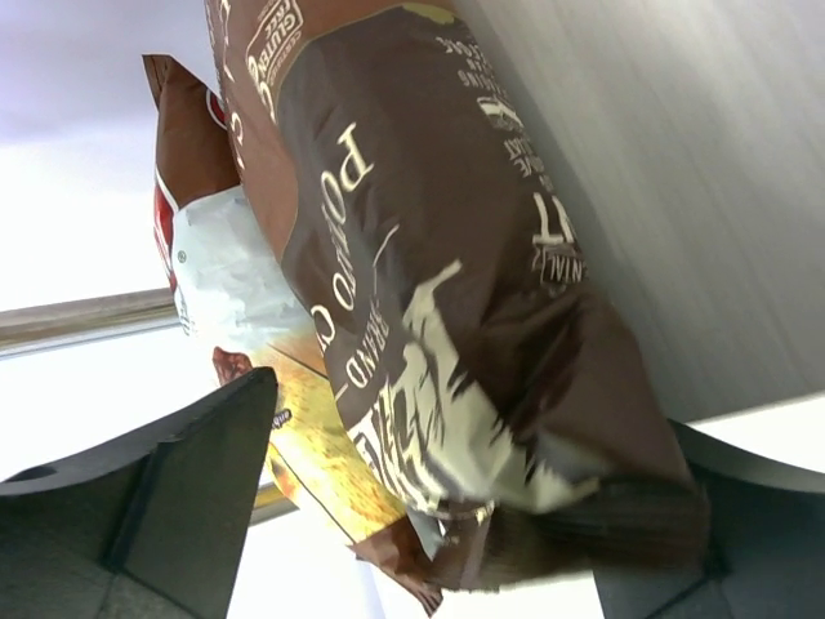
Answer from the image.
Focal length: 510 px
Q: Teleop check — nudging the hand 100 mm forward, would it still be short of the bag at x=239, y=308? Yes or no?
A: no
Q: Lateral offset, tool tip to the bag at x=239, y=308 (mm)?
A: 81 mm to the left
